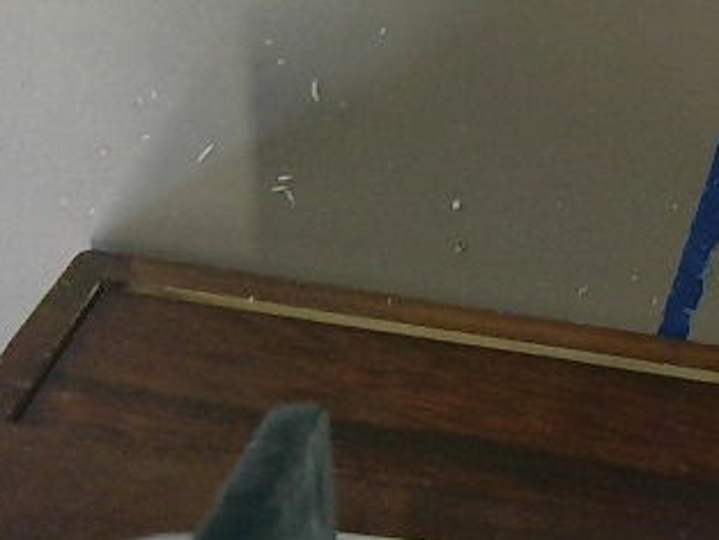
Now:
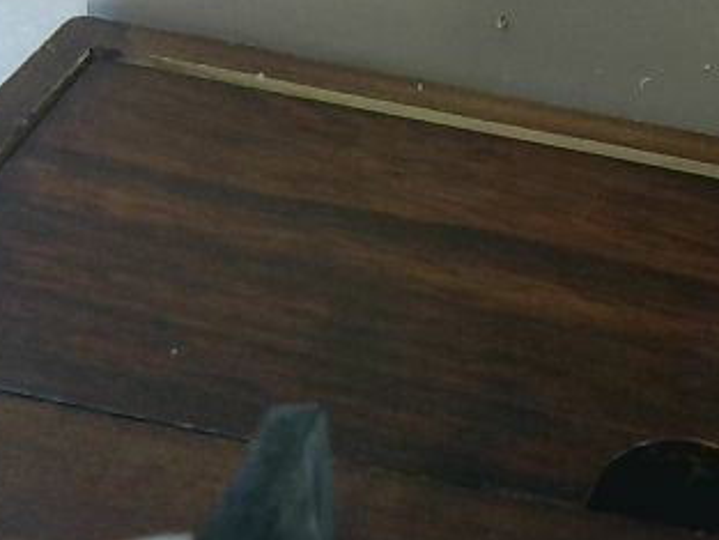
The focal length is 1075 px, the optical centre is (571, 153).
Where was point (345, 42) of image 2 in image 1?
[322, 266]
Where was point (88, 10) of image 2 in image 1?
[93, 245]
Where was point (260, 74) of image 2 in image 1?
[251, 298]
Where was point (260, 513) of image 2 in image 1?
on the gripper
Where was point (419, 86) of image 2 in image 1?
[387, 301]
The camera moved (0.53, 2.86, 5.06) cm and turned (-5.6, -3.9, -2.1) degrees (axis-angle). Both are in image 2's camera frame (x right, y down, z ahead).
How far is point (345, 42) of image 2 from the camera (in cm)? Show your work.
Match in image 1: (322, 266)
Lens distortion: small
Corrected for the turn = (322, 266) rotated by (5.6, 3.9, 2.1) degrees = (397, 152)
Shift in y = 152 - 42 = 110 px
Pixels from centre = 152 - 153 = -1 px
Depth = (focal length * move down - pixels from centre * move ahead) / shift = (1075 * 2.86 - (-1) * 5.06) / 110 = (3074.5 - (-5.06)) / 110 = 3079.56 / 110 = 28.0 cm
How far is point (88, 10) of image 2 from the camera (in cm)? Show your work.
Match in image 1: (93, 245)
Lens distortion: small
Corrected for the turn = (93, 245) rotated by (5.6, 3.9, 2.1) degrees = (178, 123)
Shift in y = 123 - 10 = 113 px
Pixels from centre = 123 - 153 = -30 px
Depth = (focal length * move down - pixels from centre * move ahead) / shift = (1075 * 2.86 - (-30) * 5.06) / 113 = (3074.5 - (-151.8)) / 113 = 3226.3 / 113 = 28.6 cm
